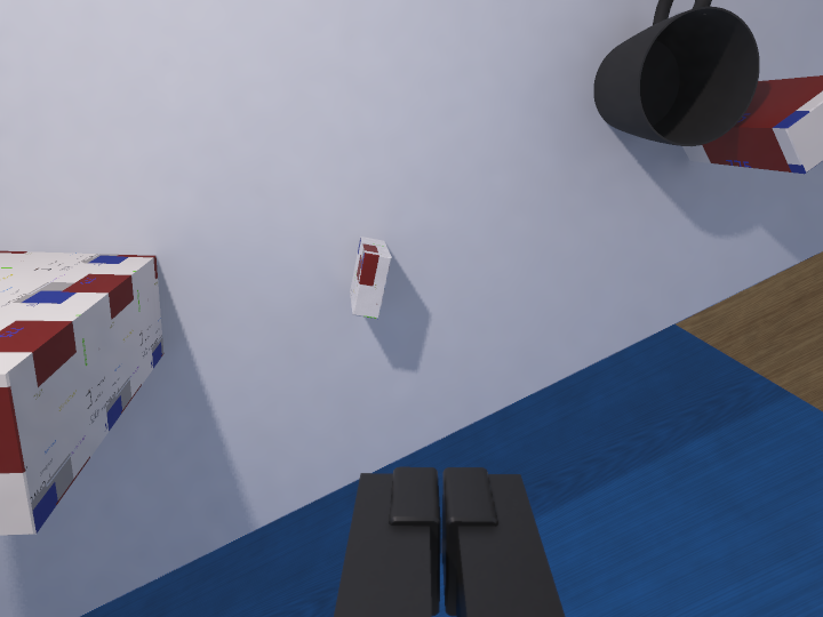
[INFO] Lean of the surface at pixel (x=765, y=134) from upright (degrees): 0
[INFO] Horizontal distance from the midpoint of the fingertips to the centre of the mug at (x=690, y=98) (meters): 0.24
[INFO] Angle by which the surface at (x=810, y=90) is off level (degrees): 90
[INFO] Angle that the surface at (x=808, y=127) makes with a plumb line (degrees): 90
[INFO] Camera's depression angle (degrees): 70
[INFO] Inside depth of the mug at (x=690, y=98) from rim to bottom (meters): 0.08
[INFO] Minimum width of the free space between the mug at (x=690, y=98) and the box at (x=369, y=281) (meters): 0.19
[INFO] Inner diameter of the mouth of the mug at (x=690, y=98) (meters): 0.08
